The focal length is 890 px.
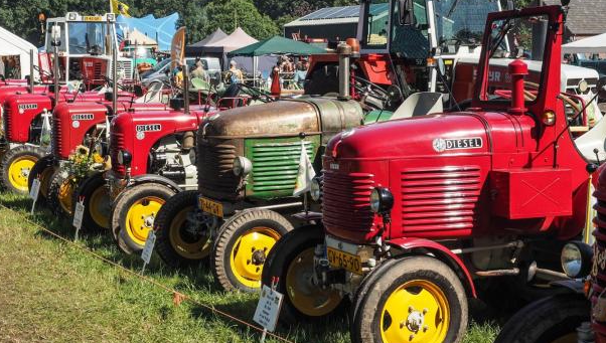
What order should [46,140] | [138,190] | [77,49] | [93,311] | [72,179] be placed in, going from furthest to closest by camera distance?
[77,49] > [46,140] > [72,179] > [138,190] > [93,311]

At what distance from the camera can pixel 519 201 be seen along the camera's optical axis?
5128 mm

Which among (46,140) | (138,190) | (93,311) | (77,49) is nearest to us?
(93,311)

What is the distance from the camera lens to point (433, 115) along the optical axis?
5509 mm

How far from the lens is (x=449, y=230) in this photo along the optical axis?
16.9 feet

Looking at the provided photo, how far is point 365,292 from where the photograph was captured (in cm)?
473

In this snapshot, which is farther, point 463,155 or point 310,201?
point 310,201

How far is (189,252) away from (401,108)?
2.35 metres

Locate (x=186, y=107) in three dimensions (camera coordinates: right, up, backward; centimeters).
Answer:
(-115, 64, -881)

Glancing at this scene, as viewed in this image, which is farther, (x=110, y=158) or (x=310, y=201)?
(x=110, y=158)

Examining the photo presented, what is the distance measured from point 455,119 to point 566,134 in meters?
0.70

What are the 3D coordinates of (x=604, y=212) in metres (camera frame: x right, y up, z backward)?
(1.10, -0.15, -3.26)

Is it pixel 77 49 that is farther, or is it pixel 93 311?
pixel 77 49

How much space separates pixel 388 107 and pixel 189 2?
232 ft

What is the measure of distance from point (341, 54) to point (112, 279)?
2.61 m

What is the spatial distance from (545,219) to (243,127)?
103 inches

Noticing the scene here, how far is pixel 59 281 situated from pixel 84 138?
11.0 ft

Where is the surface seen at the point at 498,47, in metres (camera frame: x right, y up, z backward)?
(1.33, 0.84, -6.10)

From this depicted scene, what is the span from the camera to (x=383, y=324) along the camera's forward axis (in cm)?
484

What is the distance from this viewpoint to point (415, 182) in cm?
510

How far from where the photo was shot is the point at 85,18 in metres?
17.4

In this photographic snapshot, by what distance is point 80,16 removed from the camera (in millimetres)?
17482

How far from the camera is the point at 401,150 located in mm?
5070
